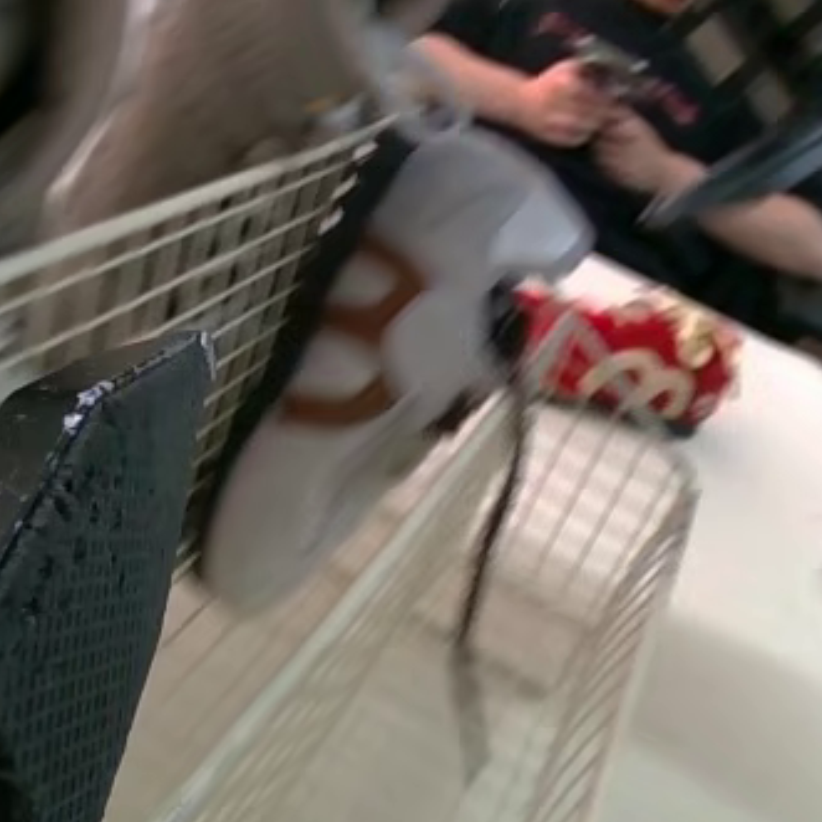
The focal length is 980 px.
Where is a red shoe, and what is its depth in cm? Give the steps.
Pixel: (661, 358)
Opposite edges: (607, 408), (638, 298)
Apparent size = √((638 - 607)² + (408 - 298)²) = 114 px
True size ≈ 6.9 cm
Depth = focal length × true size / apparent size = 980 × 6.9 / 114 = 59.3 cm
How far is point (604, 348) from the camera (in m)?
0.574
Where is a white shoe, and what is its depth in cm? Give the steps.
Pixel: (473, 217)
Opposite edges: (231, 605), (528, 159)
Apparent size = √((528 - 231)² + (605 - 159)²) = 536 px
True size ≈ 16.4 cm
Depth = focal length × true size / apparent size = 980 × 16.4 / 536 = 30.0 cm
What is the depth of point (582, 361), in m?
0.571
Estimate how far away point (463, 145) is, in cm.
29.1
